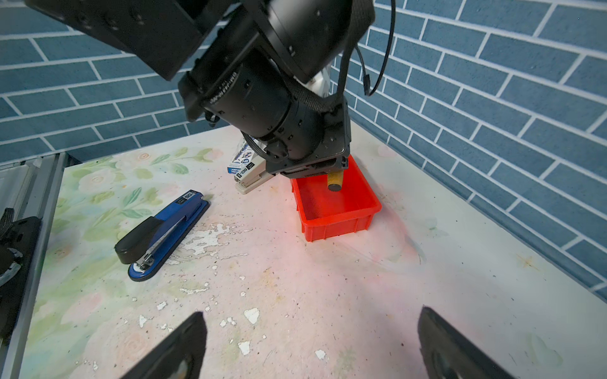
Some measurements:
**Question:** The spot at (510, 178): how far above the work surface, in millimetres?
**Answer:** approximately 71 mm

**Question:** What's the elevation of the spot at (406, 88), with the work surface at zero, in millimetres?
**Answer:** approximately 125 mm

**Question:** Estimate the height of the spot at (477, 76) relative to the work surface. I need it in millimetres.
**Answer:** approximately 193 mm

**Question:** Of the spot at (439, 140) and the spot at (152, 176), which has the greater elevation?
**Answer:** the spot at (439, 140)

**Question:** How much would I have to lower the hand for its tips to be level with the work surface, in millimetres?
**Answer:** approximately 215 mm

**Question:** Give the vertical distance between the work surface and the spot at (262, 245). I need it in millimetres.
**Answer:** approximately 0 mm

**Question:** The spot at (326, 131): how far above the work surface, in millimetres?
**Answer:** approximately 216 mm

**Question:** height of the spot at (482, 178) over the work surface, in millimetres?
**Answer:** approximately 42 mm

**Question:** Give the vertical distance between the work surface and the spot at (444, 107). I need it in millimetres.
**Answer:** approximately 125 mm

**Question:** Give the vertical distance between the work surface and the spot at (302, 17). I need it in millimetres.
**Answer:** approximately 298 mm

